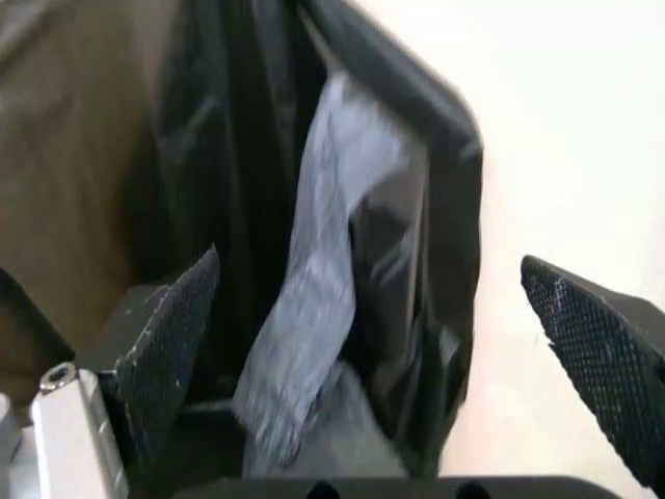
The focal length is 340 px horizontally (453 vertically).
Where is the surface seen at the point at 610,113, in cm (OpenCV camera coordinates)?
(19.7, -7.2, 23.3)

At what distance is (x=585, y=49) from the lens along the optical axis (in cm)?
21.6

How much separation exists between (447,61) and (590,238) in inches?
6.69

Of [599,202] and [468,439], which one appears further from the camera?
[468,439]

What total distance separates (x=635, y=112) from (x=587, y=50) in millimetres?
54

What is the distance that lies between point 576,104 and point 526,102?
0.034 metres

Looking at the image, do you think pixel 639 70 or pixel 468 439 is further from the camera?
pixel 468 439

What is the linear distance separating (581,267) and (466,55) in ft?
0.585

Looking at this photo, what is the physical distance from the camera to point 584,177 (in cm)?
25.3

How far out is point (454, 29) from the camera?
0.215m

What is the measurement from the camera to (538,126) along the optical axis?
0.781 ft

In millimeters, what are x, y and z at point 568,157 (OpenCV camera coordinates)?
(177, -52, 246)

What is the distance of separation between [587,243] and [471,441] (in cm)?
19.2

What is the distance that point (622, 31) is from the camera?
0.692 ft

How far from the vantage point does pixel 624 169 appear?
249mm

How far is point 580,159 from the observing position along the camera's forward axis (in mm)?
247

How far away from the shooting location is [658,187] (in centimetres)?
25.5

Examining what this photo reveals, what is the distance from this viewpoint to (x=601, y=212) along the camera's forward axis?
0.869 feet

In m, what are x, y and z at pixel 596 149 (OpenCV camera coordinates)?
(0.196, -0.056, 0.243)

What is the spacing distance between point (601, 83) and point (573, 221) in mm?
81
